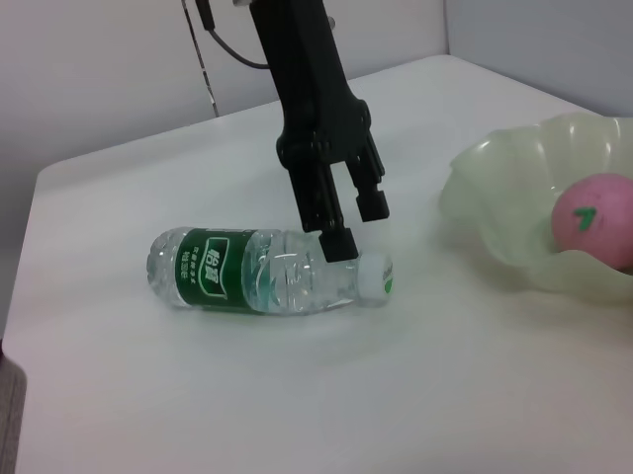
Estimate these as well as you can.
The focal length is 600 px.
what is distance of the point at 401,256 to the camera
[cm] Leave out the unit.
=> 47.2
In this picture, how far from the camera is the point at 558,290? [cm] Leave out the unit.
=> 40.0
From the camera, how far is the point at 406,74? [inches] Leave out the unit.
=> 33.2
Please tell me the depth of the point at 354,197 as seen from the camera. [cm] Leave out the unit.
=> 56.6
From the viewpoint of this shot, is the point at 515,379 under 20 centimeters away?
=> Nope.
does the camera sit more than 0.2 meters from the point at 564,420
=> Yep.
